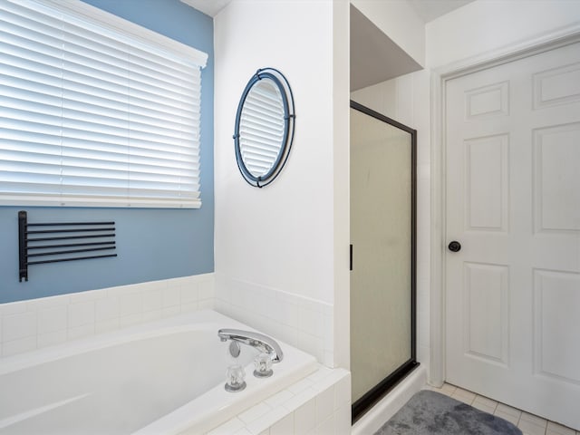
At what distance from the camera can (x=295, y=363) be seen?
1276 mm

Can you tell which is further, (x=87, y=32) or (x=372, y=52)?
(x=372, y=52)

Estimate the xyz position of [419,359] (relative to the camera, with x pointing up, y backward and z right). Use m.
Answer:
(-0.96, -2.12, 0.87)

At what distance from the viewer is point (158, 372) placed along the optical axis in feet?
4.99

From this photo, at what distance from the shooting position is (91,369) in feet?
4.58

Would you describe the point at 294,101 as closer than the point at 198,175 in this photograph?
Yes

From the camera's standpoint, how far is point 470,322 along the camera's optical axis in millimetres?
2014

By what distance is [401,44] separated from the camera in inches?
74.9

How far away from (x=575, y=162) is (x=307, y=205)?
145cm

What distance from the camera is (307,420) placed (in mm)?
1118

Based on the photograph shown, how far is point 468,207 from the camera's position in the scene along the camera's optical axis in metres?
2.00

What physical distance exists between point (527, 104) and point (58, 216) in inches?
100.0

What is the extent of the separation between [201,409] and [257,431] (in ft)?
0.62

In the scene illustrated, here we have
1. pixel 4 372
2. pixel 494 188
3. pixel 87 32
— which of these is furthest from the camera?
pixel 494 188

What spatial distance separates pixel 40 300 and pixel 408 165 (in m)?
2.14

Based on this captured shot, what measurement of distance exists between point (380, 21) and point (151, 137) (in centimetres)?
144

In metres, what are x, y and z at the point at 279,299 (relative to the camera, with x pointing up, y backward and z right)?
(-0.41, -1.57, -0.05)

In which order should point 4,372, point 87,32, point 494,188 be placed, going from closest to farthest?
point 4,372, point 87,32, point 494,188

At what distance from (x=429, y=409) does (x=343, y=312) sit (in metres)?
0.95

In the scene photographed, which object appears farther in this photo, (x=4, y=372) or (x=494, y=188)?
(x=494, y=188)

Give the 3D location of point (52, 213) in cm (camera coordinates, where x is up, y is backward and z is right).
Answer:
(2, -144, -110)

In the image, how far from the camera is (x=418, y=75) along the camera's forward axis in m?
2.16

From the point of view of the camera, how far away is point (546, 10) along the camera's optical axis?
1.67 meters
